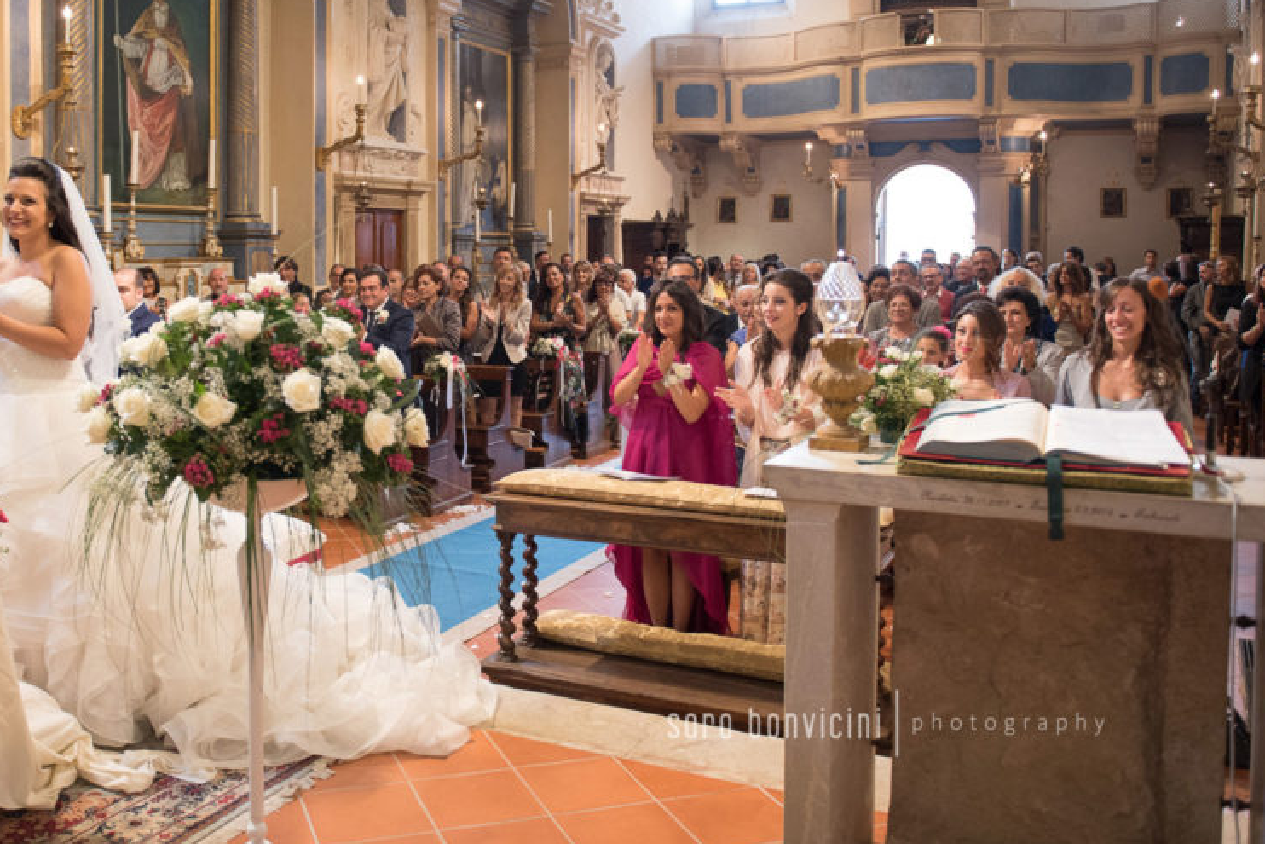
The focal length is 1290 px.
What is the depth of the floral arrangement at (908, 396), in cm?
352.9
